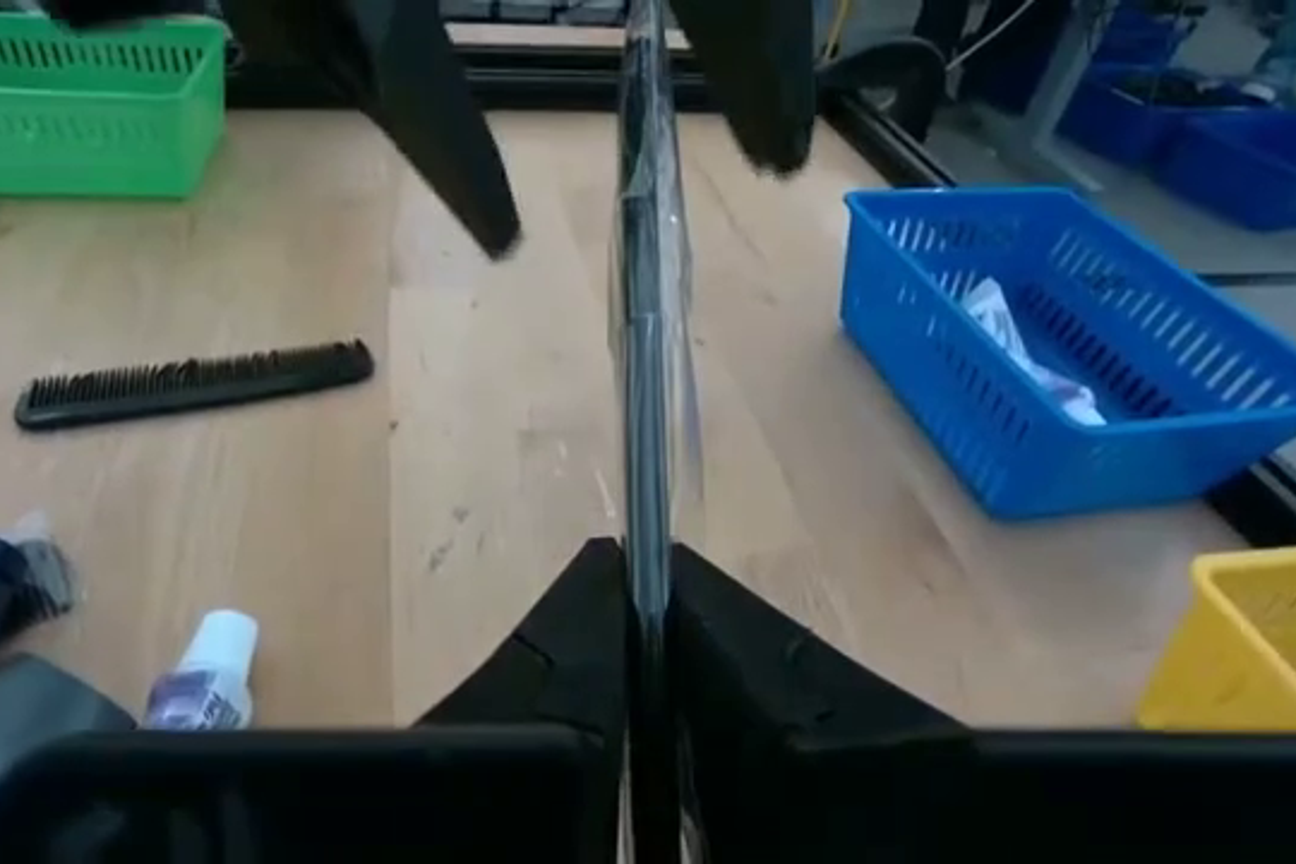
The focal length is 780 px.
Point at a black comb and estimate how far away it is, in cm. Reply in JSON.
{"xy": [135, 392], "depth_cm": 28.7}
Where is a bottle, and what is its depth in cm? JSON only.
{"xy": [200, 694], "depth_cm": 18.3}
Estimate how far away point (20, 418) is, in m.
0.27
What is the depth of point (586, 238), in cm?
39.8
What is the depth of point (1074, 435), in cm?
23.1
